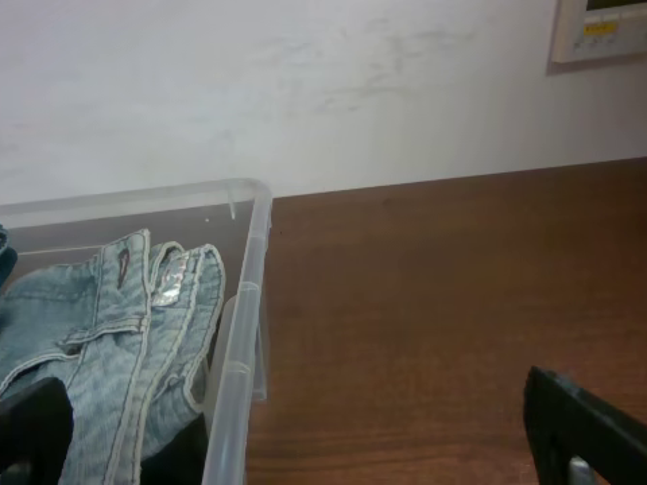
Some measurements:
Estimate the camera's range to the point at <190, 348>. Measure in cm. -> ~22.6 cm
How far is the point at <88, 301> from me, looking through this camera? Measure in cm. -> ~27.4 cm
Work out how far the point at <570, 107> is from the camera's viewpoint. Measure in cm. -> ~60.3 cm
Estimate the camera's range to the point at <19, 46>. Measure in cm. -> ~49.3 cm
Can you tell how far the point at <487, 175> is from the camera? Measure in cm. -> ~63.7 cm
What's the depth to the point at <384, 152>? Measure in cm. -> ~60.8 cm
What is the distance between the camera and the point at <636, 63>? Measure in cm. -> ~58.3 cm
